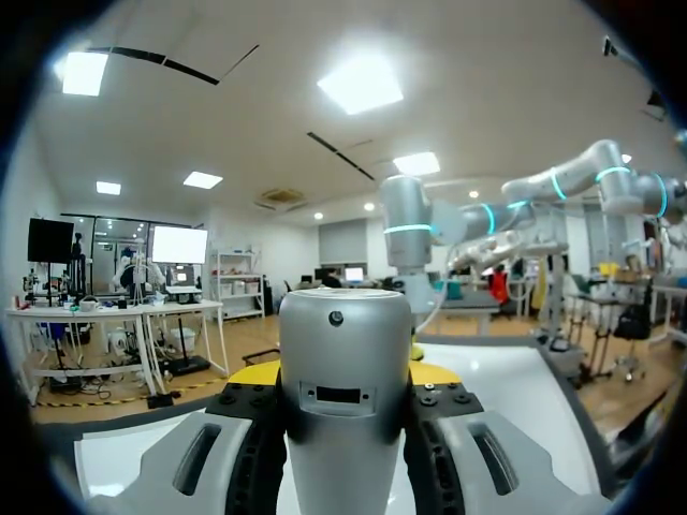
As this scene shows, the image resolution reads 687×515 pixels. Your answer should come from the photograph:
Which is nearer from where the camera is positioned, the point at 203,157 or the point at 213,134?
the point at 213,134

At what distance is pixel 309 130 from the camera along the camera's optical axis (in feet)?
7.483

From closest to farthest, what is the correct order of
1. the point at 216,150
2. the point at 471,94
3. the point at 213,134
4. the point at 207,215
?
1. the point at 471,94
2. the point at 213,134
3. the point at 216,150
4. the point at 207,215

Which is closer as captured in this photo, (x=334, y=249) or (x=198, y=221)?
(x=198, y=221)

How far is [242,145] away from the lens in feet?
7.845

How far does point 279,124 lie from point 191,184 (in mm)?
2182

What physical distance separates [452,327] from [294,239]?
14.953 feet

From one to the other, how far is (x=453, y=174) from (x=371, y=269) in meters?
3.163

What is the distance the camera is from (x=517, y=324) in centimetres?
303.8

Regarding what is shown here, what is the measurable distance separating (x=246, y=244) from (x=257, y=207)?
89.8cm

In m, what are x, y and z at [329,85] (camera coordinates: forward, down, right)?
(1.472, -1.520, -0.166)

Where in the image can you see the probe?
(345, 323)

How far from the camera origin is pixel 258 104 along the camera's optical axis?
1710 millimetres

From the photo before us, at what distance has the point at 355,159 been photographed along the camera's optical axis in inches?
119.68

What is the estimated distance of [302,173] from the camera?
3.413 metres

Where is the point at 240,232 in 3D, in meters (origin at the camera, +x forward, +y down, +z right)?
(4.892, -0.776, -2.529)

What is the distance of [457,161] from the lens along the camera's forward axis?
2891mm

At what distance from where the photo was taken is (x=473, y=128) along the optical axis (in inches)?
80.13
